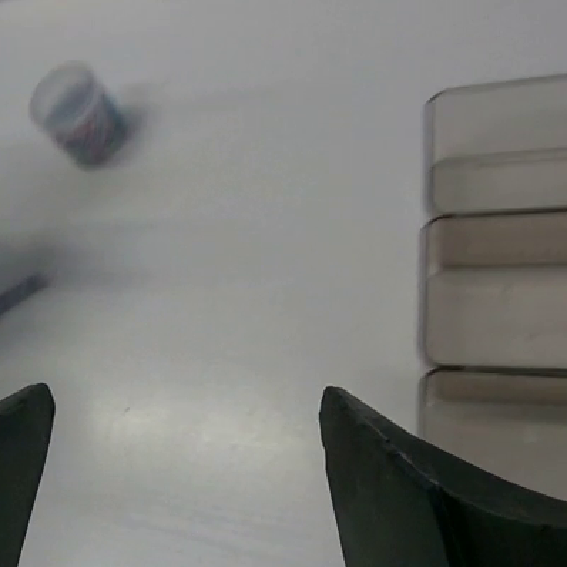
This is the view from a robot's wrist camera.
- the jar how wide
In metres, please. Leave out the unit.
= 0.075
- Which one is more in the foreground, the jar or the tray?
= tray
